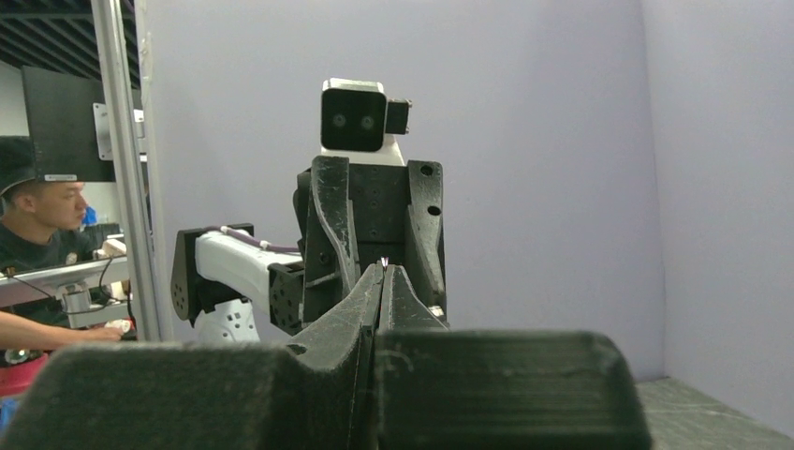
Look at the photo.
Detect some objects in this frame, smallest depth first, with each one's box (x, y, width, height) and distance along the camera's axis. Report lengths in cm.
silver metal pole: [92, 0, 70, 341], 67.9 cm
black cap: [0, 136, 36, 60], 77.5 cm
black monitor: [22, 67, 93, 115], 80.8 cm

